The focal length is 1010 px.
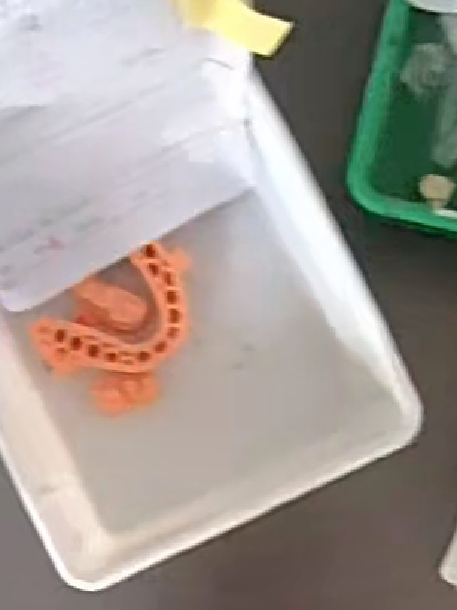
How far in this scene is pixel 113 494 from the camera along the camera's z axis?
17.80 inches

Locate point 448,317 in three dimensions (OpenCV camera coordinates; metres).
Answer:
(0.126, 0.008, 0.588)

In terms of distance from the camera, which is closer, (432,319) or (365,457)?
(365,457)

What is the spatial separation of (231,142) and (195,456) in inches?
5.59

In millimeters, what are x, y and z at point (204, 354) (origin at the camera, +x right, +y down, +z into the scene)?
(-11, 23, 465)

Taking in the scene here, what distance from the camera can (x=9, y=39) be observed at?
33.8 centimetres

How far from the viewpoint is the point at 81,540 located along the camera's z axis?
1.361ft

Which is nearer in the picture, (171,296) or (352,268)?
(352,268)

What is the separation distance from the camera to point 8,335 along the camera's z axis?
44.4cm

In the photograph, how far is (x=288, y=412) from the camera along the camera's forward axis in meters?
0.464

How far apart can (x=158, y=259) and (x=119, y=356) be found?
0.152ft

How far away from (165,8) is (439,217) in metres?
0.135

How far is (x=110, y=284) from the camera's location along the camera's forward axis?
447 millimetres

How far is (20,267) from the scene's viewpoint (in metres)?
0.440

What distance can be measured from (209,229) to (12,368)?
10.8 cm

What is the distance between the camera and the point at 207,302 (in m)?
0.464

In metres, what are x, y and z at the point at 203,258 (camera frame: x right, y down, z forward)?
(-0.012, -0.021, 0.461)

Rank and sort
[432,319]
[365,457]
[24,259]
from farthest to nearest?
[432,319] → [24,259] → [365,457]

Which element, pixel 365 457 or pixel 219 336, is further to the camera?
pixel 219 336

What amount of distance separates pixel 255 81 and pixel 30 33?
105mm

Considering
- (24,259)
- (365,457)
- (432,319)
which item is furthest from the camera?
(432,319)

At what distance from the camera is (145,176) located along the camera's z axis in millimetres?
444

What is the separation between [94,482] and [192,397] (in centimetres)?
5.9
